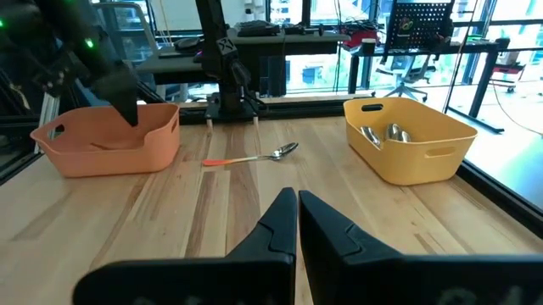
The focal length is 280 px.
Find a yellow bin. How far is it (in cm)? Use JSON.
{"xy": [422, 161], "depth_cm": 38.5}
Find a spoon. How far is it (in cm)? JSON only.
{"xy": [285, 149], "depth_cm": 50.4}
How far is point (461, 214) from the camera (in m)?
0.356
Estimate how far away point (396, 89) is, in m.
3.285
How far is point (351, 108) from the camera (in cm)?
53.0
